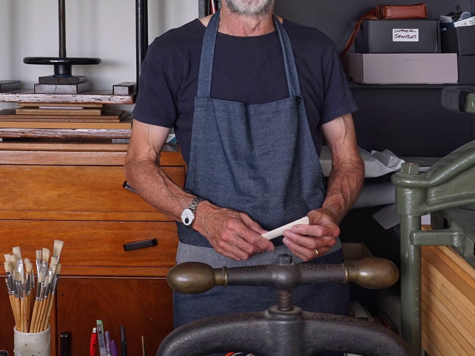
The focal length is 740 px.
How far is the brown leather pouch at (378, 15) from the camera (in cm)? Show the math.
Edges: (341, 51), (426, 10)
True size ≈ 41.1 cm
Apparent size = √((426 − 341)² + (51 − 10)²) = 94 px
Depth = focal length × true size ÷ apparent size = 740 × 41.1 ÷ 94 = 323.6 cm
